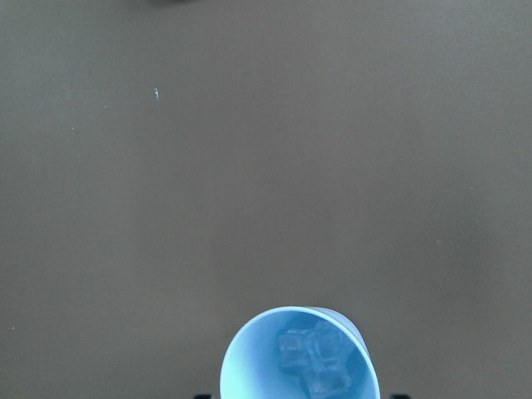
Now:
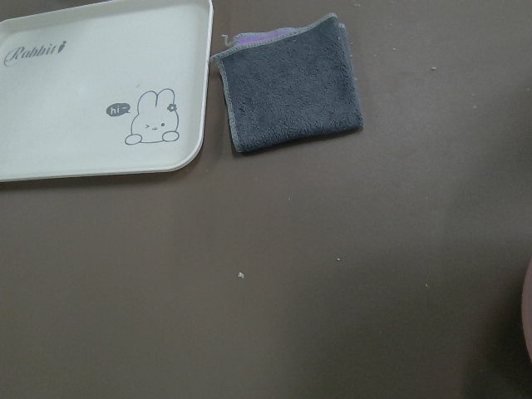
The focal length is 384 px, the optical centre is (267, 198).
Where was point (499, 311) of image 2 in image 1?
out of view
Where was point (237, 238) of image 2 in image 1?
out of view
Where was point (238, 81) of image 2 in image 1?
out of view
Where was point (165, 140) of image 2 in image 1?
out of view
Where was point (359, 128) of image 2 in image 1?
out of view
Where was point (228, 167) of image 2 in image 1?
out of view
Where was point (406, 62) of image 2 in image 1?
out of view
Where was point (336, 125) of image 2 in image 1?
out of view
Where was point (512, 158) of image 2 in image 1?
out of view
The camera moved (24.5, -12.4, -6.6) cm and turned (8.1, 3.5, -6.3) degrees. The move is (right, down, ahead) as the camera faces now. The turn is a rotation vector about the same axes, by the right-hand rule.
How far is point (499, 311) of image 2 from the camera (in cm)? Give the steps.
Match in image 1: out of view, so can't triangulate
Depth ≈ 28.3 cm
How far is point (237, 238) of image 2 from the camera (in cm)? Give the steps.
Match in image 1: out of view, so can't triangulate
Depth ≈ 34.3 cm
